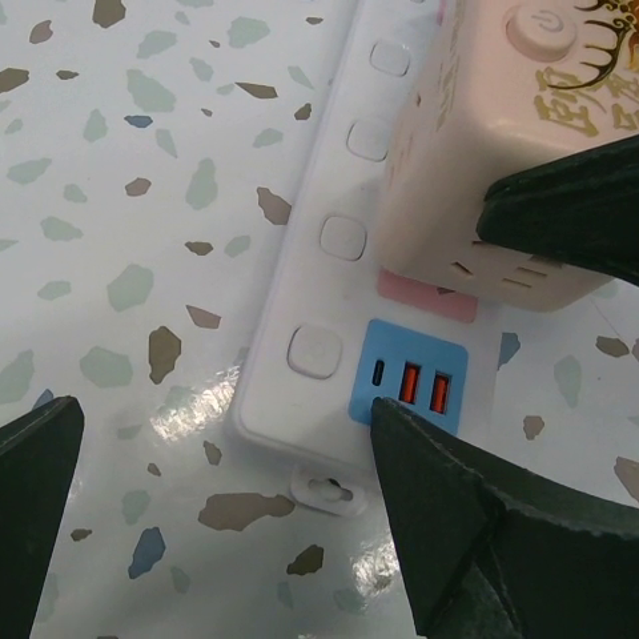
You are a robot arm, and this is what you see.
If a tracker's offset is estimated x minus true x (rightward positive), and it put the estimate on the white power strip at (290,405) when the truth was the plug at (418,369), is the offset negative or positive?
Negative.
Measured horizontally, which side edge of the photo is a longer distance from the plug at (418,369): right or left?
Left.
